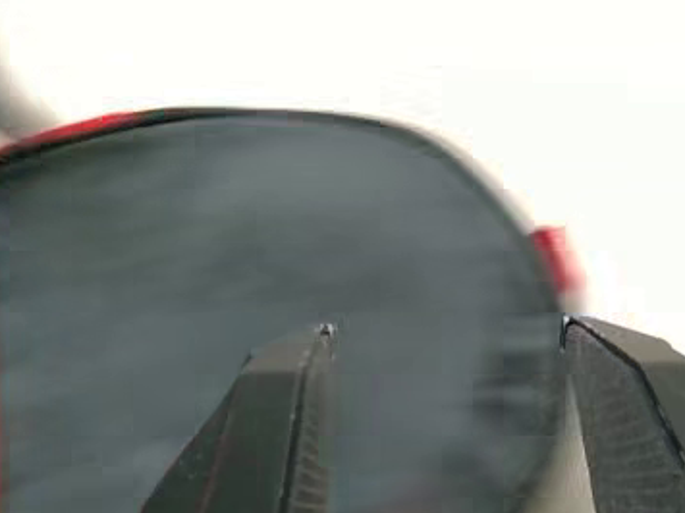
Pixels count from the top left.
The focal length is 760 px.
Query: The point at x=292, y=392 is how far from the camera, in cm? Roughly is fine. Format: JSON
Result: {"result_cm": 8}
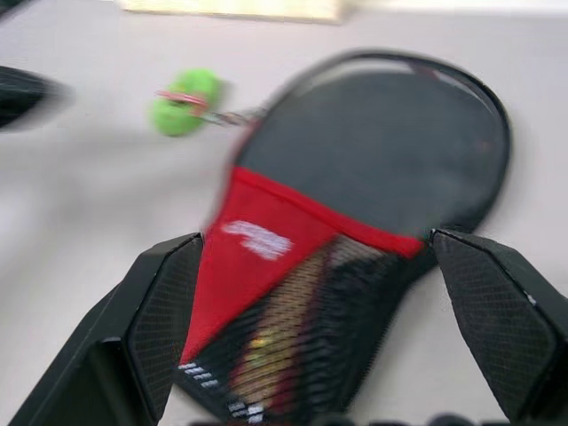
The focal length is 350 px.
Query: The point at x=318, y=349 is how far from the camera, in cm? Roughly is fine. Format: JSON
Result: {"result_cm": 17}
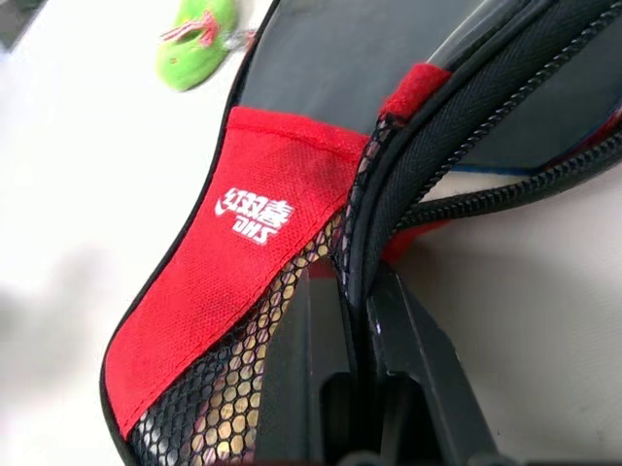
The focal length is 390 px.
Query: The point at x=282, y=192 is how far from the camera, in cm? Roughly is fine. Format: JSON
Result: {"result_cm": 12}
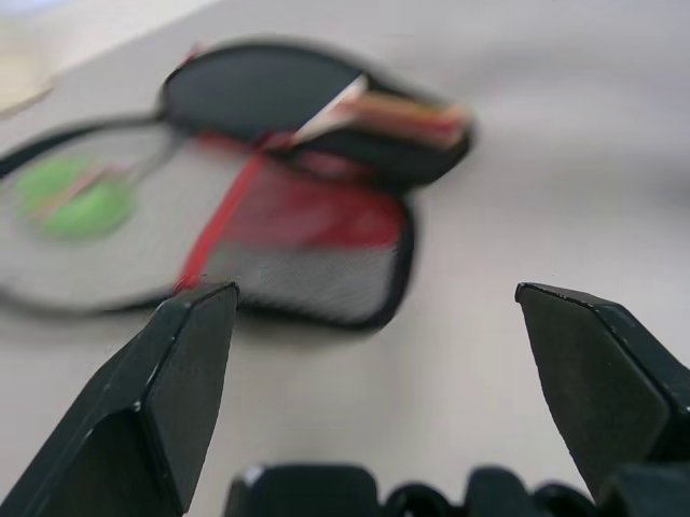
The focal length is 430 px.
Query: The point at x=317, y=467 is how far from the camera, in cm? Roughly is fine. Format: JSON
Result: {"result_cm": 5}
